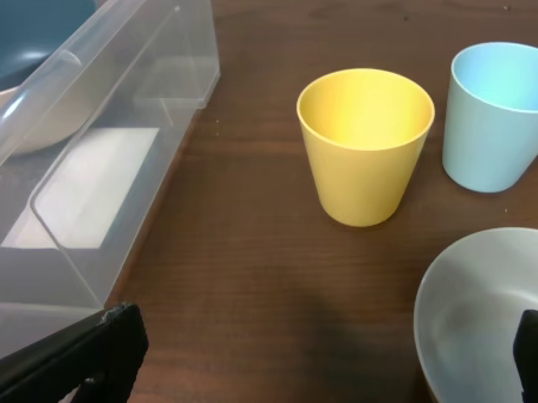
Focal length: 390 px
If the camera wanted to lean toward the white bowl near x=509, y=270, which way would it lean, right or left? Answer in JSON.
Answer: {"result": "right"}
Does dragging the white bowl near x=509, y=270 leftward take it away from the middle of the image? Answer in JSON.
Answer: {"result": "no"}
